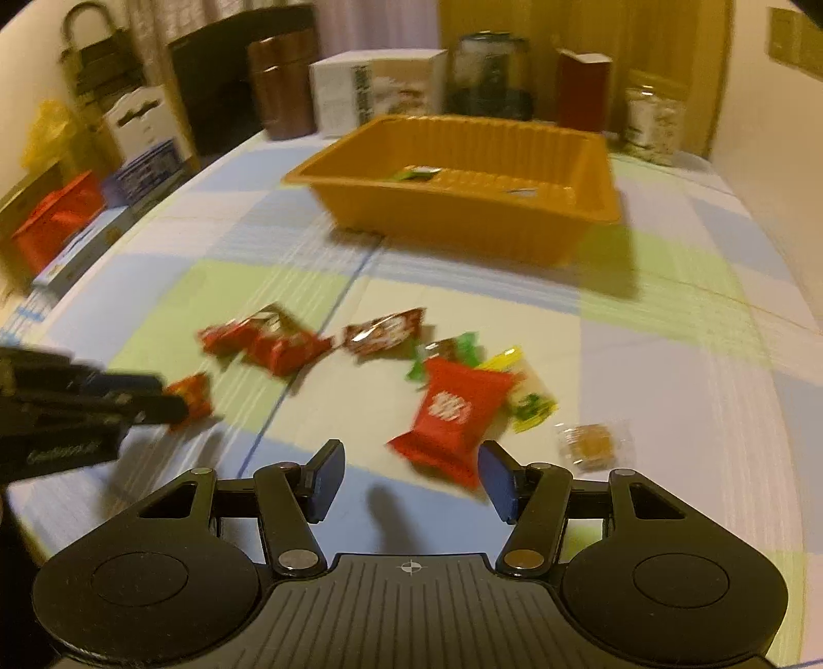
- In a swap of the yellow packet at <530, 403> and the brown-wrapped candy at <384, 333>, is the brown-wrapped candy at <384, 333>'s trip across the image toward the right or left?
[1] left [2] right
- 2
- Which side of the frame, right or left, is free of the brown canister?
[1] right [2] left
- 1
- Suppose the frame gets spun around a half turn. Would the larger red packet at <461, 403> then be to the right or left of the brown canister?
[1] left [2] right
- 1
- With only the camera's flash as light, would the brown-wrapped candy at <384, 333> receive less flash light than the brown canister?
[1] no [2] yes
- 1
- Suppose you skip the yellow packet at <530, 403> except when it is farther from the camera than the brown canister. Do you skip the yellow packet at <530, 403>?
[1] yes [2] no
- 1
